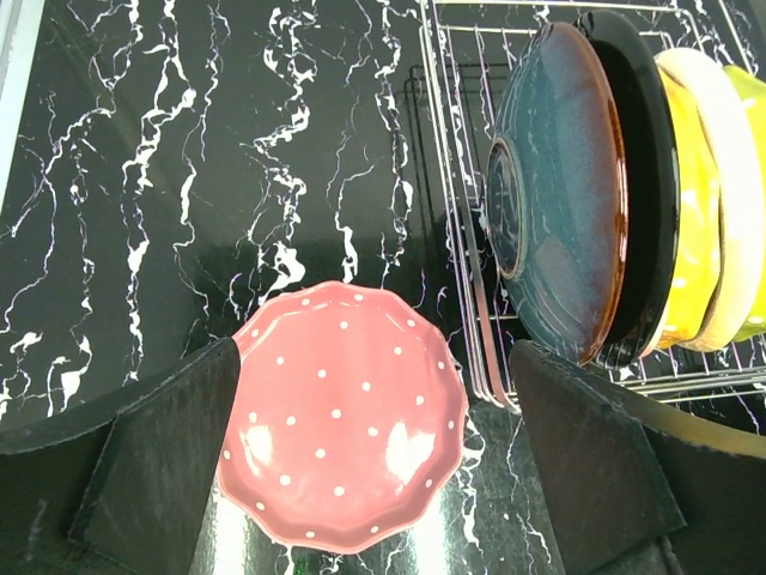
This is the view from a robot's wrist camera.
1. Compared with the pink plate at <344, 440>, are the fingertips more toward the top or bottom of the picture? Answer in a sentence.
The fingertips are nearer the top of the picture than the pink plate at <344, 440>.
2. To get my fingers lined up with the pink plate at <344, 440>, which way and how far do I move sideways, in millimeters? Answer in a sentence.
For the fingers to line up with the pink plate at <344, 440>, the hand should shift 30 mm to the left.
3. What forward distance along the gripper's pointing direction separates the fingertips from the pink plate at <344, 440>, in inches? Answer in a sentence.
Along where the gripper points, the separation between its tips and the pink plate at <344, 440> is 2.5 in.
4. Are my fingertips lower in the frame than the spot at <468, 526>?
No.
